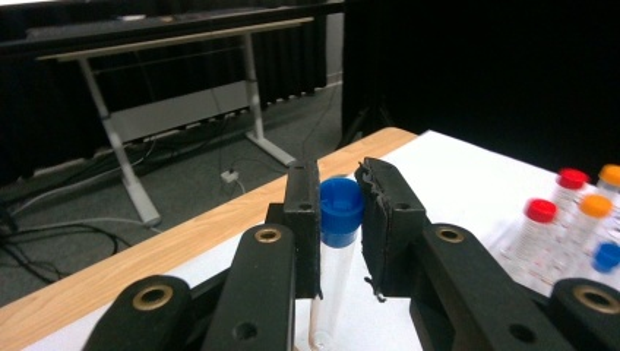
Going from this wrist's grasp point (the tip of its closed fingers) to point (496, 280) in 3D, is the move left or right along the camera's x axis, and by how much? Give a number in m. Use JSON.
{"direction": "right", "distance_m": 0.023}

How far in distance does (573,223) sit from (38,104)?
2103 millimetres

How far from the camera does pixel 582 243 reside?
0.933 feet

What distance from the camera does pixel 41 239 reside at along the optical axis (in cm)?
131.3

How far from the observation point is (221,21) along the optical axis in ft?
3.482

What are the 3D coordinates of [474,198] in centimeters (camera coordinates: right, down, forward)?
(24.6, 3.4, 46.8)

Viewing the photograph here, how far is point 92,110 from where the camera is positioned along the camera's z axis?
1751 mm

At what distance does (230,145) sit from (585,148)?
5.400 ft

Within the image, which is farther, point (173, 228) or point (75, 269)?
point (75, 269)

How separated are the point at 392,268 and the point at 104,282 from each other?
0.419 metres

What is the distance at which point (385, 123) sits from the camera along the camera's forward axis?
5.247ft

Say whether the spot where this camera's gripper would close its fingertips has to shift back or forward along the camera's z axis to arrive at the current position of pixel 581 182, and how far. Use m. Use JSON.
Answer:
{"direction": "forward", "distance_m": 0.171}

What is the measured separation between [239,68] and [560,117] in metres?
1.690

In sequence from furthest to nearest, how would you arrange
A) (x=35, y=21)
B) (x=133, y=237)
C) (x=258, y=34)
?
(x=258, y=34)
(x=35, y=21)
(x=133, y=237)

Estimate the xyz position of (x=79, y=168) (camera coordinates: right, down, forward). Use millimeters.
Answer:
(-1273, -36, 1748)

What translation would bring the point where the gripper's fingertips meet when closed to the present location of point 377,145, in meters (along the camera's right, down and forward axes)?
(0.132, -0.068, 0.539)

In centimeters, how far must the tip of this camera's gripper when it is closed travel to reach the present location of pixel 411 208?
4.2

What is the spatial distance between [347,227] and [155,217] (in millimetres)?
1433

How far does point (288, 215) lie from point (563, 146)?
1051 millimetres

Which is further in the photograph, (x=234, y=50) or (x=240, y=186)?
(x=234, y=50)

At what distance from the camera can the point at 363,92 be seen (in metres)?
1.561

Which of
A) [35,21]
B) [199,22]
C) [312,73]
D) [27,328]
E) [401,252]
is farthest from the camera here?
[312,73]

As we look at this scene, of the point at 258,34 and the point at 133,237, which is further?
the point at 258,34

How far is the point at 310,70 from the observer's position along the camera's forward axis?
2.508 m

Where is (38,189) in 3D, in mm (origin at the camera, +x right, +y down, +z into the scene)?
(-1373, 72, 1598)

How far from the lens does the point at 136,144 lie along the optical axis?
1.897 metres

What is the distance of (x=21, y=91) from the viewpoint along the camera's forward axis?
60.02 inches
